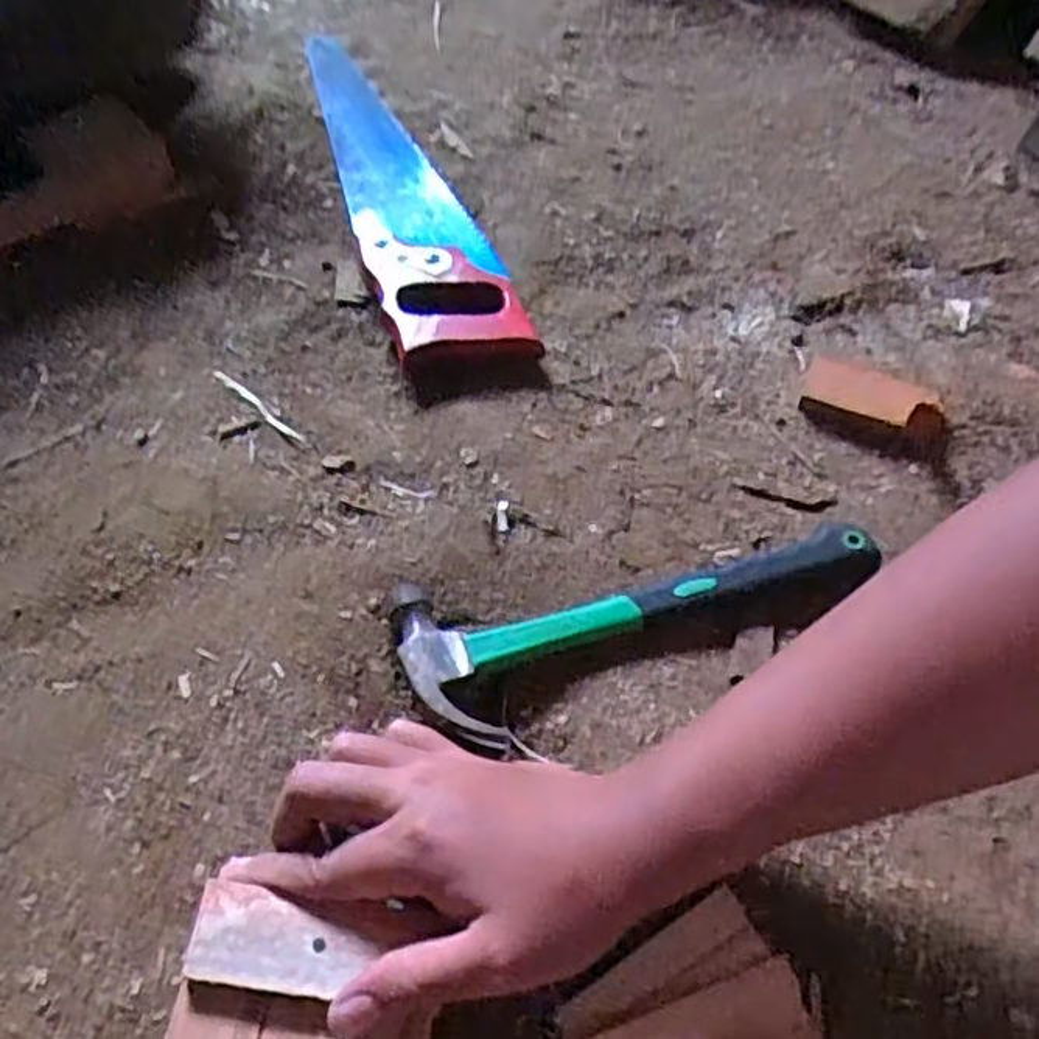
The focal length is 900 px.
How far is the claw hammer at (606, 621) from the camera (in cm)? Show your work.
Edges: (394, 639), (879, 569)
Real size across the view ~ 25.4 cm
Size in pixels = sqrt((879 - 394)**2 + (639 - 569)**2) = 490 px
Depth = focal length * real size / size in pixels = 900 * 25.4 / 490 = 46.7 cm
